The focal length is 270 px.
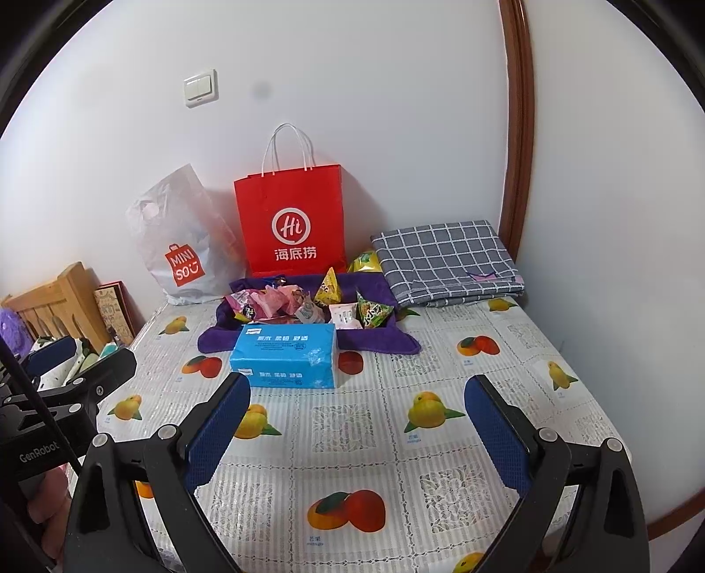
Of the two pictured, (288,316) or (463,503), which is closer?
(463,503)

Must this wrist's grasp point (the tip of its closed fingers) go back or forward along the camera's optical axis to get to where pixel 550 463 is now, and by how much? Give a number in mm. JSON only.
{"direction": "back", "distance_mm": 78}

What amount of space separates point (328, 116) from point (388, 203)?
0.869 feet

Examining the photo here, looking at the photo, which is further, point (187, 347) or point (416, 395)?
point (187, 347)

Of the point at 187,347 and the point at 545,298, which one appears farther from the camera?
the point at 545,298

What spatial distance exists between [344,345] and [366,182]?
402 mm

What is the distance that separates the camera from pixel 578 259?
0.455 meters

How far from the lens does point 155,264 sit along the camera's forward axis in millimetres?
526

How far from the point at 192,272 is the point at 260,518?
1.726ft

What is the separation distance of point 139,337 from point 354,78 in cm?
77.3

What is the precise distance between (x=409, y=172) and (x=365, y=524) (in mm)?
689

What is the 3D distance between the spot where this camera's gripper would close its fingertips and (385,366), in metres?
0.297

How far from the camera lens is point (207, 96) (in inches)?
17.12

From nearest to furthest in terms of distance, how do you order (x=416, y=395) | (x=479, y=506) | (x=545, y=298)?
(x=479, y=506), (x=416, y=395), (x=545, y=298)

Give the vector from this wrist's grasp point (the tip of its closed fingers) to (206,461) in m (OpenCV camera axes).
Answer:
(-0.049, 0.015, -0.065)

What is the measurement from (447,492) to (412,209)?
622mm

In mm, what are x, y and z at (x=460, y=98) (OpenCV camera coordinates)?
(252, -496, 500)

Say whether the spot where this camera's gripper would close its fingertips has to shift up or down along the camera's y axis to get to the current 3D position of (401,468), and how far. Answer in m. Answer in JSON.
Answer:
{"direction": "down", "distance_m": 0.159}

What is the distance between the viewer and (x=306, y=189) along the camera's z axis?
0.514 meters

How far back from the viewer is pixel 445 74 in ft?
1.513

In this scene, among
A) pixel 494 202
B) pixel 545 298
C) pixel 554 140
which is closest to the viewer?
pixel 554 140

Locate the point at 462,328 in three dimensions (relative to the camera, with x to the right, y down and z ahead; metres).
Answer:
(0.198, 0.054, 0.484)

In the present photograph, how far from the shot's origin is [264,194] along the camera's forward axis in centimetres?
51.0

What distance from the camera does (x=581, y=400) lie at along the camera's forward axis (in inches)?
11.83

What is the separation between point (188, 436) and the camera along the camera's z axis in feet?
0.204

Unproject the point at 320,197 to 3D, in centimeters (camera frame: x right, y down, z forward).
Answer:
(-7.7, -21.0, 52.6)

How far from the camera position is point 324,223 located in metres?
0.556
